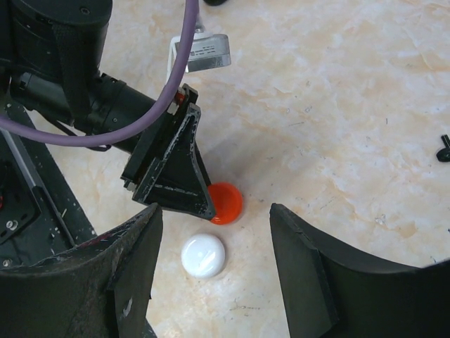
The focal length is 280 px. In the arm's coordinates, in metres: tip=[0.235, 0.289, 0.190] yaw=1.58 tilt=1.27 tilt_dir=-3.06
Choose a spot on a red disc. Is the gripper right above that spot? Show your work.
Red disc: pixel (226, 195)
Spot straight below the gripper: (252, 247)
Error right in the image ≈ -0.025 m
Error up in the image ≈ 0.055 m
Image right, in the arm's axes = (cos(yaw), sin(yaw)) = (cos(1.58), sin(1.58)) = (-0.009, 1.000)
Image up, in the arm's axes = (-sin(yaw), cos(yaw)) = (-1.000, -0.009)
Move = error right * image right + error up * image up = -0.025 * (-0.009, 1.000) + 0.055 * (-1.000, -0.009) = (-0.055, -0.025) m
Goal = tip + move = (0.235, 0.289) + (-0.055, -0.025) = (0.180, 0.264) m
Distance to move = sqrt((-0.055)^2 + (-0.025)^2) = 0.060 m
Lined up (within 0.02 m)? 0.060 >= 0.02, so no
